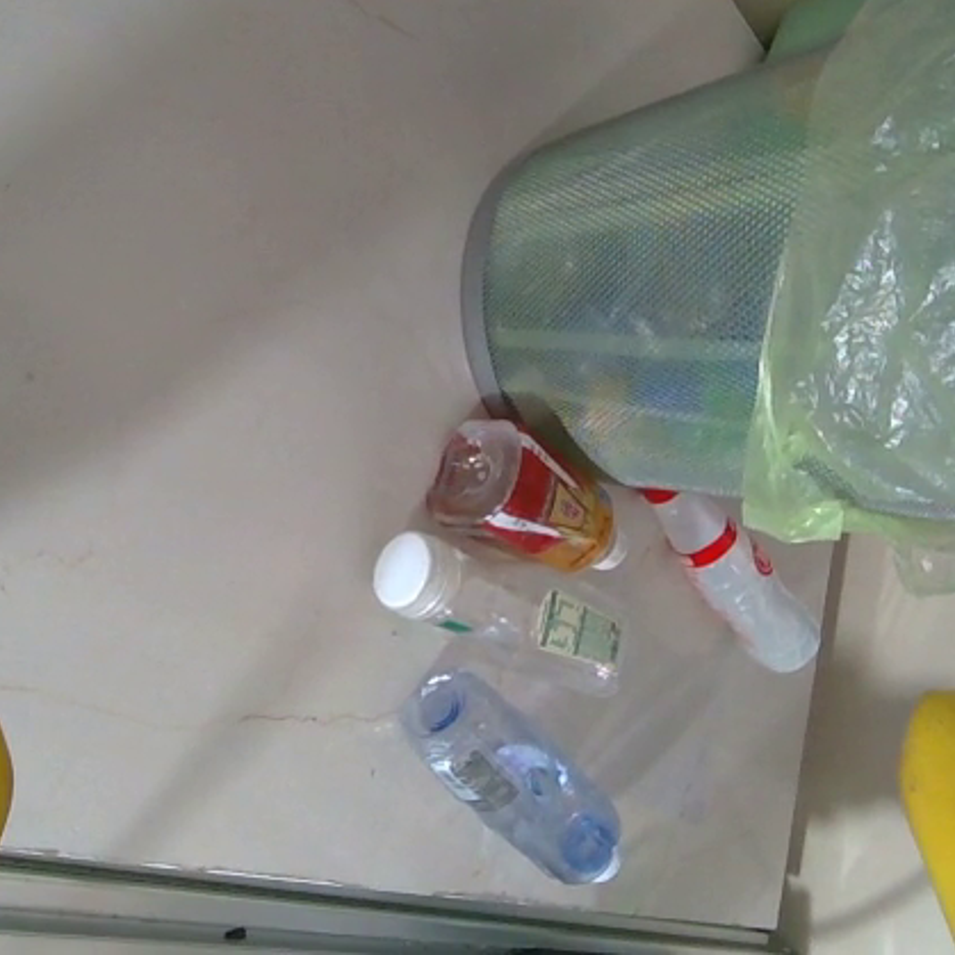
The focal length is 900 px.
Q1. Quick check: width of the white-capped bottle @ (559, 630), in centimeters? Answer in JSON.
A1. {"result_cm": 4.3}

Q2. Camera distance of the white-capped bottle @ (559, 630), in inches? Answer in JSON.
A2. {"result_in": 18.2}

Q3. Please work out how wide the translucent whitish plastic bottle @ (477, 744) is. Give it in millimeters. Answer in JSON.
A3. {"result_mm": 54}

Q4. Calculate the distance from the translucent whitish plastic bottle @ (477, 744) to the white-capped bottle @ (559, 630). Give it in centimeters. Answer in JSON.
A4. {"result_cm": 7.1}

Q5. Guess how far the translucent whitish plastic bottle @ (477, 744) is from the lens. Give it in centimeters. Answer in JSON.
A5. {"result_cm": 43.3}

